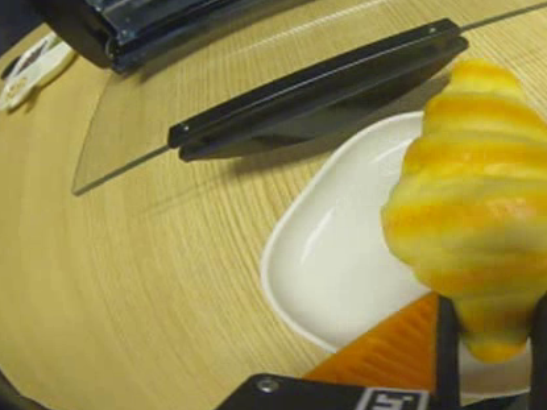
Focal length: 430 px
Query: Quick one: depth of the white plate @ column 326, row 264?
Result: about 19.6 centimetres
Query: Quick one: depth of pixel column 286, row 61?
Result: about 28.6 centimetres
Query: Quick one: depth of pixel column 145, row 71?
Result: about 37.4 centimetres
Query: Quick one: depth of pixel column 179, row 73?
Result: about 34.3 centimetres
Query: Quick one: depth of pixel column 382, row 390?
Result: about 8.4 centimetres
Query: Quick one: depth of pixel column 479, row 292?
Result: about 11.0 centimetres
